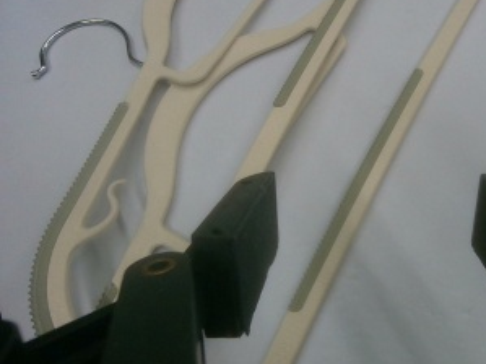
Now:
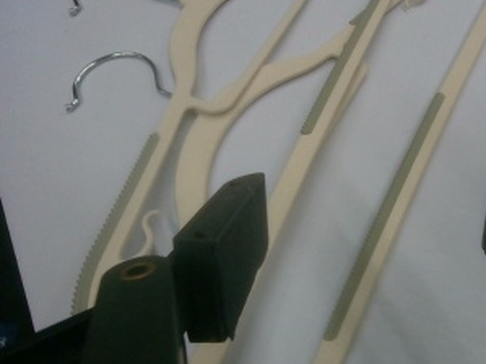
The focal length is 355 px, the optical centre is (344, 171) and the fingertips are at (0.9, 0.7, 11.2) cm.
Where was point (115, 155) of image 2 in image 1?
[83, 125]
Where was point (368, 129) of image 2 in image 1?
[343, 103]
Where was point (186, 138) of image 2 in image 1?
[156, 109]
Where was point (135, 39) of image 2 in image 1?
[107, 6]
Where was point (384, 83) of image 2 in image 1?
[362, 58]
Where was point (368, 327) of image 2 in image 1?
[335, 298]
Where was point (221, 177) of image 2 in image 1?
[192, 149]
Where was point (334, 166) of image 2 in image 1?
[306, 139]
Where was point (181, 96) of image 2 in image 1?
[152, 66]
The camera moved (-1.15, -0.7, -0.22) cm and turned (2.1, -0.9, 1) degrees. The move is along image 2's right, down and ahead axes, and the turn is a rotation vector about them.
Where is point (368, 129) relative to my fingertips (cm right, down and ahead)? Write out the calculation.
Match in image 1: (343, 103)
Lens distortion: small
Without the rotation = (343, 103) rotated by (-2.1, 0.9, -1) degrees = (347, 116)
Disparity in x = 347 - 368 = -21 px
Pixels from centre = 347 - 344 = 3 px
Depth = (focal length * move right - pixels from centre * move ahead) / disparity = (355 * (-1.15) - 3 * (-0.22)) / (-21) = (-408.25 - (-0.66)) / (-21) = -407.59 / (-21) = 19.4 cm
Right of the camera = (x - centre x) * depth / focal length = (368 - 344) * 19.4 / 355 = 1.3 cm
Down from the camera = (y - centre y) * depth / focal length = (129 - 171) * 19.4 / 355 = -2.3 cm
Offset = (right, down, depth) - fingertips = (1.3, -2.3, 19.4) - (0.9, 0.7, 11.2) = (0.4, -3.0, 8.2) cm
Between the fingers? no
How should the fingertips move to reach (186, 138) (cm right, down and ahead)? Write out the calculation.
Match in image 1: (156, 109)
Lens distortion: small
Without the rotation = (156, 109) rotated by (-2.1, 0.9, -1) degrees = (163, 126)
Disparity in x = 163 - 186 = -23 px
Pixels from centre = 163 - 344 = -181 px
Depth = (focal length * move right - pixels from centre * move ahead) / disparity = (355 * (-1.15) - (-181) * (-0.22)) / (-23) = (-408.25 - 39.82) / (-23) = -448.07 / (-23) = 19.5 cm
Right of the camera = (x - centre x) * depth / focal length = (186 - 344) * 19.5 / 355 = -8.7 cm
Down from the camera = (y - centre y) * depth / focal length = (138 - 171) * 19.5 / 355 = -1.8 cm
Offset = (right, down, depth) - fingertips = (-8.7, -1.8, 19.5) - (0.9, 0.7, 11.2) = (-9.6, -2.5, 8.3) cm
Between the fingers? no
